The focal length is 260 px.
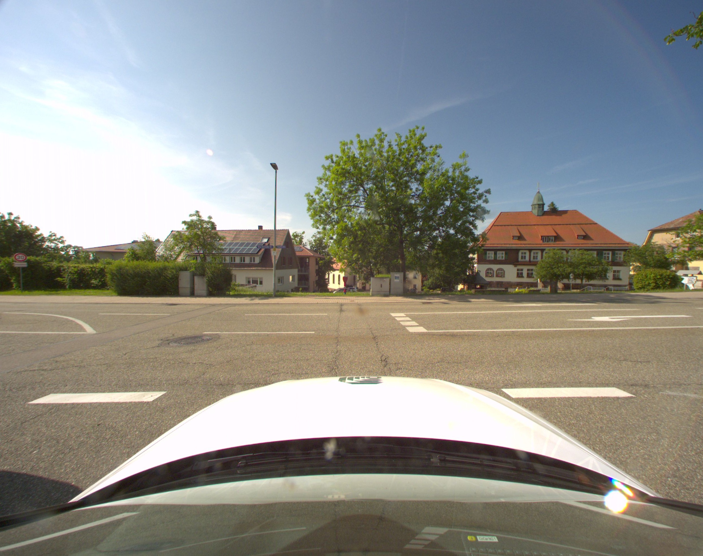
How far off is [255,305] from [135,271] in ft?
31.7

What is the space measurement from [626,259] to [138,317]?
67765 millimetres

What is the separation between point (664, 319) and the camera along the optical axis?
8.53 metres

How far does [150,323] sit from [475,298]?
14718mm

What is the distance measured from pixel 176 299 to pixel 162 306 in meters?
2.01

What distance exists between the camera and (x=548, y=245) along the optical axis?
53.1 m

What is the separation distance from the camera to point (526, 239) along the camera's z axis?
55.6m

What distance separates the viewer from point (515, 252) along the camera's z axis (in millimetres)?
55215

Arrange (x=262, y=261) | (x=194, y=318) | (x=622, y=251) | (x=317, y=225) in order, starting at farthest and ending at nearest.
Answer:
(x=622, y=251) → (x=262, y=261) → (x=317, y=225) → (x=194, y=318)

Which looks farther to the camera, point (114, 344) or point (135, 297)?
point (135, 297)

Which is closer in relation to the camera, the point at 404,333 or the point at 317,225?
the point at 404,333

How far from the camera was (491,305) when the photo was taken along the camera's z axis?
39.7 feet

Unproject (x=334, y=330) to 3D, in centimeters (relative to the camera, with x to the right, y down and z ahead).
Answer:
(-59, 146, 725)

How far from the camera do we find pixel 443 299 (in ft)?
46.7

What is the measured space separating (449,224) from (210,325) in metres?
13.7

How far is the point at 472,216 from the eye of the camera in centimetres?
1879

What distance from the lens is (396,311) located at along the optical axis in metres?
10.4

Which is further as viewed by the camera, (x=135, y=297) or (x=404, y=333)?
(x=135, y=297)

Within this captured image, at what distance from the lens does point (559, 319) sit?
28.1ft

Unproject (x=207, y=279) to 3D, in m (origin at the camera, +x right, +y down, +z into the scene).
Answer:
(-9.01, 0.17, 15.86)

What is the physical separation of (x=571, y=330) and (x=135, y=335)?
11.5 metres

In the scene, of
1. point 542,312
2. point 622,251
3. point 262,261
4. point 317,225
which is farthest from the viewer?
point 622,251

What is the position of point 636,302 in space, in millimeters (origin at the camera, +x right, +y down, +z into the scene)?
(14130, 1289, 13291)
